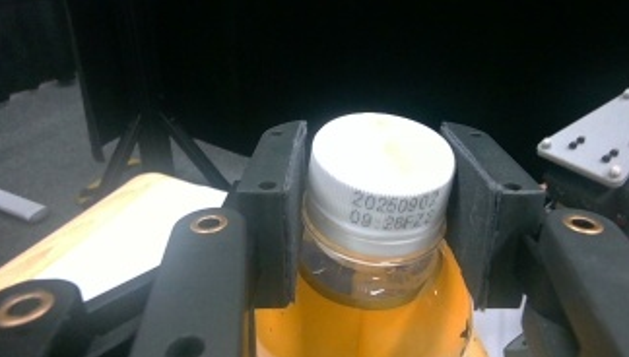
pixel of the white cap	(381, 163)
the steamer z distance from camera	not visible
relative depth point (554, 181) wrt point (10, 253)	-40in
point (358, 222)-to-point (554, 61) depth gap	29in
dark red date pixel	not in the image
